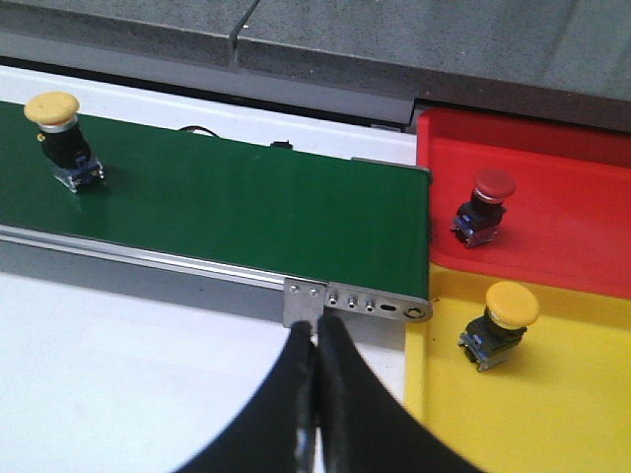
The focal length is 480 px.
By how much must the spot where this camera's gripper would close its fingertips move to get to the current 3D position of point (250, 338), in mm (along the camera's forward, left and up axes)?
(293, 55, -64)

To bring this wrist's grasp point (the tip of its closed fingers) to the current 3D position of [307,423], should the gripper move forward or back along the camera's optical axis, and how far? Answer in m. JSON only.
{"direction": "back", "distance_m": 0.041}

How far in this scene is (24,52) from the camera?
2.122ft

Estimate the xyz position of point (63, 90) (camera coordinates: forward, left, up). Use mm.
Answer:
(630, 320, 174)

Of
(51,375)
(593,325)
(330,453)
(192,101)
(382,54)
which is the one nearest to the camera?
(330,453)

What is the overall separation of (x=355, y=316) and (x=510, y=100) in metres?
0.313

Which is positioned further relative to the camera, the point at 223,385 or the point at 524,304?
the point at 223,385

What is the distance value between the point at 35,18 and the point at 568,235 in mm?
660

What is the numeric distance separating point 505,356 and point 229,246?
239 mm

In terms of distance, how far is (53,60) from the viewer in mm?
648

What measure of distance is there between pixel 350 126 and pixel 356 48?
0.097 m

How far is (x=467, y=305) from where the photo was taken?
0.442 meters

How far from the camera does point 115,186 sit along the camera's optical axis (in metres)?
0.421

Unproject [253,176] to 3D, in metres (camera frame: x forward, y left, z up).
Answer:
(0.442, 0.053, 0.044)

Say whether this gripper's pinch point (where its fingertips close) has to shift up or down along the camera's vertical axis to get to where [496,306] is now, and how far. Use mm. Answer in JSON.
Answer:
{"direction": "down", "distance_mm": 27}

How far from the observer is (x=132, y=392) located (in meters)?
0.372

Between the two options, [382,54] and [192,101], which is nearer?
[382,54]

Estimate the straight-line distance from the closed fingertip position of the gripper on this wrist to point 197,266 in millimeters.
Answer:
276

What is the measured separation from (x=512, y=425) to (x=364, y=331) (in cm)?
13.2

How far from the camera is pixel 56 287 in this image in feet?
1.419

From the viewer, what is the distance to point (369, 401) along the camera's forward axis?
0.253 ft

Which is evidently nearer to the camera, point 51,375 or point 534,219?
point 51,375

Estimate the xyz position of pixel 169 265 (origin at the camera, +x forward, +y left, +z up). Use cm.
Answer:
(38.1, 11.2, -3.2)

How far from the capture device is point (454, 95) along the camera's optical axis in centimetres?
56.0

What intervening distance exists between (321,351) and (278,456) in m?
0.034

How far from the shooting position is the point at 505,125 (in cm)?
58.3

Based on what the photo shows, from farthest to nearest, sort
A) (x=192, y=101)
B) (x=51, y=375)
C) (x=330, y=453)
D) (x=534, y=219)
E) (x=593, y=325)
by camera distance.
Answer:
(x=192, y=101) → (x=534, y=219) → (x=593, y=325) → (x=51, y=375) → (x=330, y=453)
